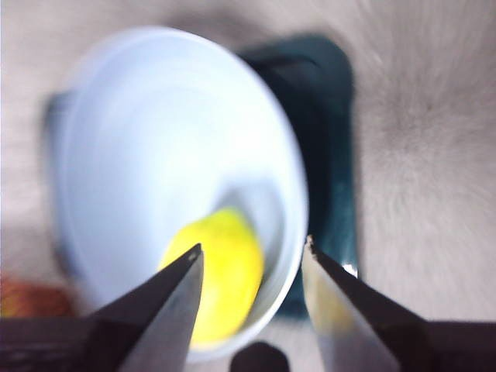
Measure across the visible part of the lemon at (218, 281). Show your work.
Actual size ~ 6.3 cm
Edges: (195, 222), (238, 329)
Size in the image = sqrt((238 - 195)**2 + (329 - 222)**2) = 115 px
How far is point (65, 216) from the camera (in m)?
0.261
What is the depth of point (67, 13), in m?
0.278
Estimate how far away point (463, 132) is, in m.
0.157
